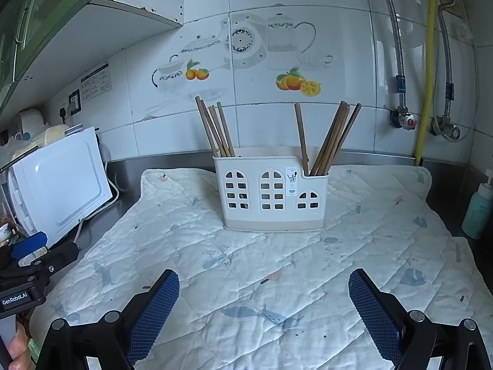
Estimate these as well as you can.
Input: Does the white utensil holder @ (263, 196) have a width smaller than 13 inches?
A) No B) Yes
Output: B)
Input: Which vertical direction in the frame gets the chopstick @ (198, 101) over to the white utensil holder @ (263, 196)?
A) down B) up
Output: A)
